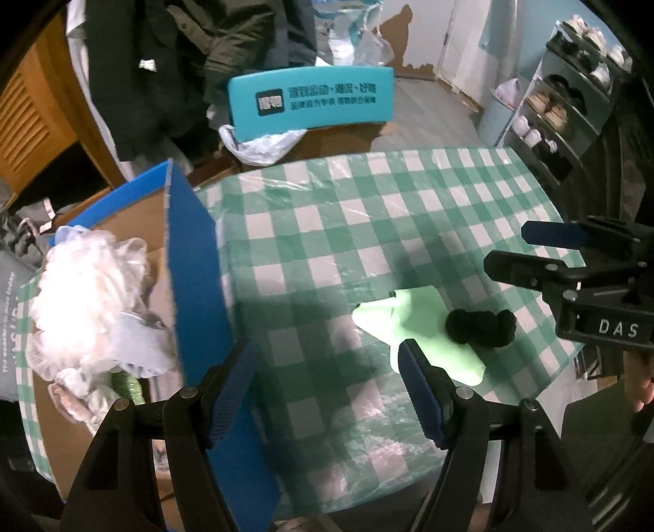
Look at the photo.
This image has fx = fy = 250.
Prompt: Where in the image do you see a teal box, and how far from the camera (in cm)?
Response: (x=311, y=100), 40 centimetres

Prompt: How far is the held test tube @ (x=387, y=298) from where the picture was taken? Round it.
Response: not found

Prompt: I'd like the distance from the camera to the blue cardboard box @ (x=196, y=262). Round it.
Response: 18 centimetres

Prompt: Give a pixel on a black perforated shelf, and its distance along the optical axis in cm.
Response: can't see any black perforated shelf

